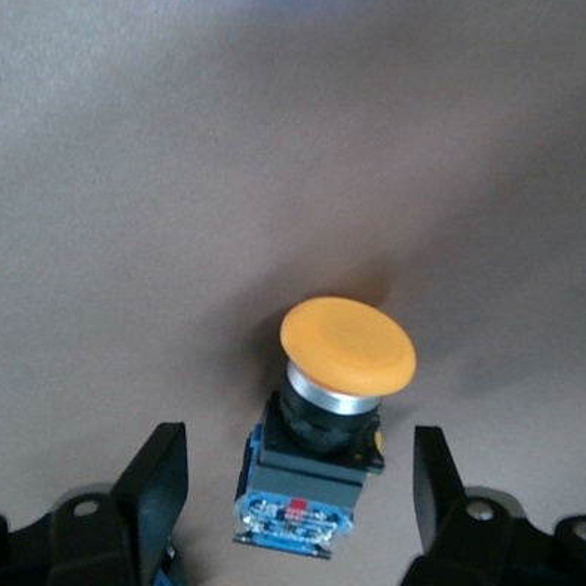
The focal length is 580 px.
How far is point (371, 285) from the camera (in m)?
0.177
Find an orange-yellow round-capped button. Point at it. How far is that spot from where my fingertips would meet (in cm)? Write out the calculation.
Where the fingertips would meet: at (304, 453), depth ≈ 16.4 cm
Orange-yellow round-capped button: at (349, 349), depth ≈ 15.7 cm
Ahead = object depth - fingertip depth = 15.7 - 16.4 = -0.7 cm
Right of the fingertips ≈ 1.3 cm
Down from the fingertips ≈ -3.1 cm
Distance = √(ahead² + right² + down²) = √((-0.7)² + 1.3² + (-3.1)²) = 3.4 cm
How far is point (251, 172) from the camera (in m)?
0.162
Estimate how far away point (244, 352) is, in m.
0.185
